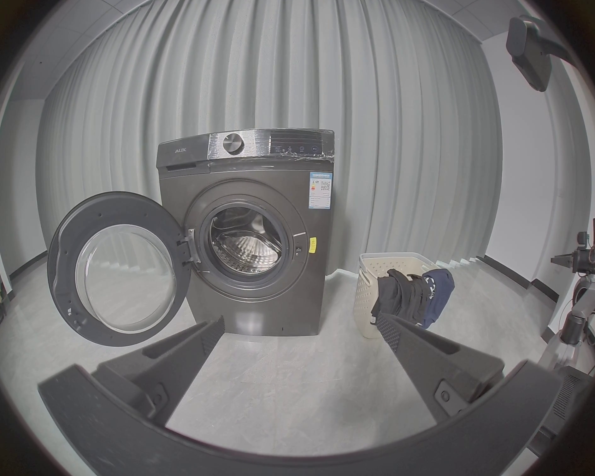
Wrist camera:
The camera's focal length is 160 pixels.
[request] How far do you reckon the washer at [260, 233] is from the spot at pixel [260, 201]? Round it. Spell it out.
[reply] Thirty-six centimetres
[request] How far do you reckon the spot at pixel [294, 372] is from the spot at pixel [218, 293]? Round it. Spell it out.
[reply] Forty-four centimetres
[request] How far do you reckon the spot at pixel [381, 172] is from the spot at pixel [312, 328]? Round it. Spell it out.
[reply] One hundred six centimetres
[request] How far do you reckon the spot at pixel [351, 366] is from the spot at pixel [292, 237]? Round it. Spell it out.
[reply] Fifty-nine centimetres
[request] From the viewpoint of this shot, is the washer at [260, 233] under 100 centimetres away?
[reply] Yes
[request] Estimate depth: the spot at pixel [294, 372]. Round it. Spell it out.
[reply] Fifty-five centimetres
[request] Tell me how far into the scene the spot at pixel [381, 172] sits, measured from the camera. Round it. Spell it out.
[reply] One hundred two centimetres
